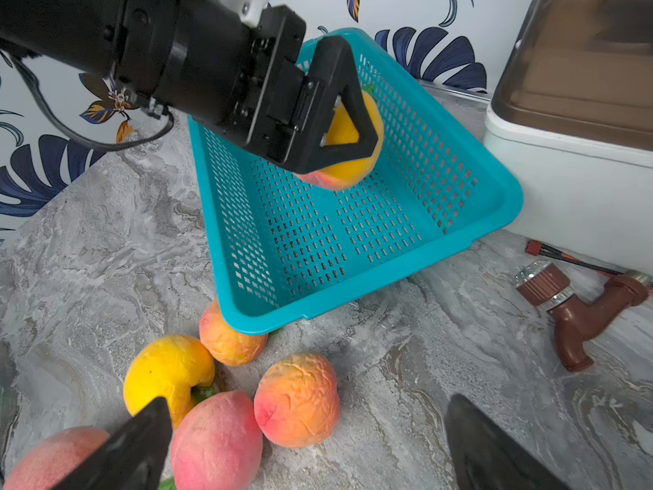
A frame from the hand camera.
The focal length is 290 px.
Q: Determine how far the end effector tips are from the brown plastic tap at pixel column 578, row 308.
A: My estimate: 281mm.
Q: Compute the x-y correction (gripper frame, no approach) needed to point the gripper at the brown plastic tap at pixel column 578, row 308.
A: The gripper should go 233mm to the right and 68mm down.
